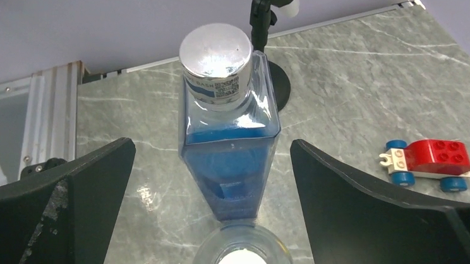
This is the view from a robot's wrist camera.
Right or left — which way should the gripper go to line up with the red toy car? Right
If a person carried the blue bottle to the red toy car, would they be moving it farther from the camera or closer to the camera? Farther
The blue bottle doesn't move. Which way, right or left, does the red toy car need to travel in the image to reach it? Left
